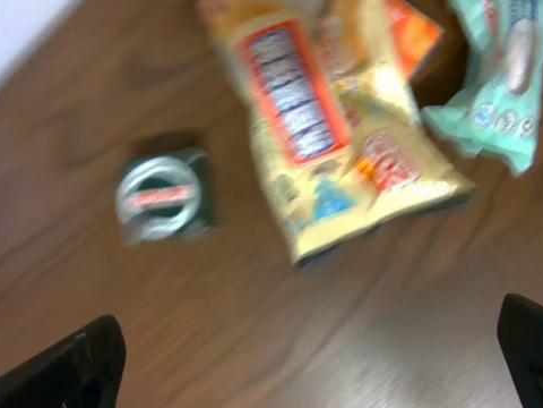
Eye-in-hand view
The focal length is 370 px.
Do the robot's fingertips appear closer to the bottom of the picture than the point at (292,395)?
No.
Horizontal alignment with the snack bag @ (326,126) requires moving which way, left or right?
I'm going with right.
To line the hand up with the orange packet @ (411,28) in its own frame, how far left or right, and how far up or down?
You'd move 7.3 cm right and 7.5 cm up.
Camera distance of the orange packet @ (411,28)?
Its depth is about 24.4 cm.
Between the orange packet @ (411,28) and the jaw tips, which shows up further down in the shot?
The jaw tips are further down in the shot.
